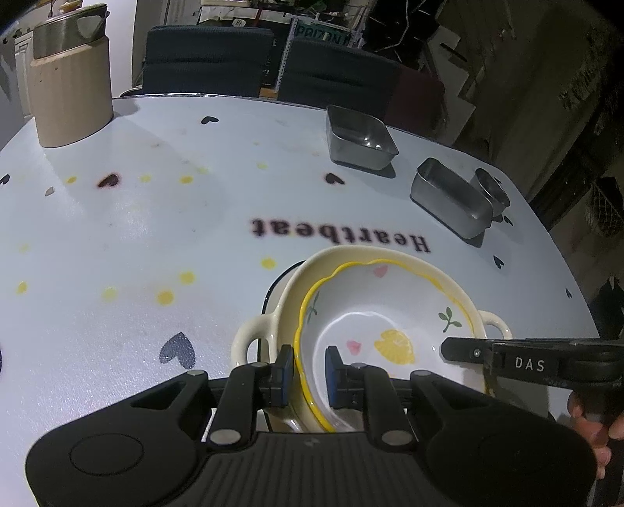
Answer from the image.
(1) Say which is more distant from the camera: the point at [426, 98] or the point at [185, 336].
Solution: the point at [426, 98]
(2) Quick check: how far is the point at [362, 316] from the point at [426, 98] (m)?
Solution: 2.06 m
(3) please estimate depth for the point at [235, 431]
Answer in m.
Solution: 0.06 m
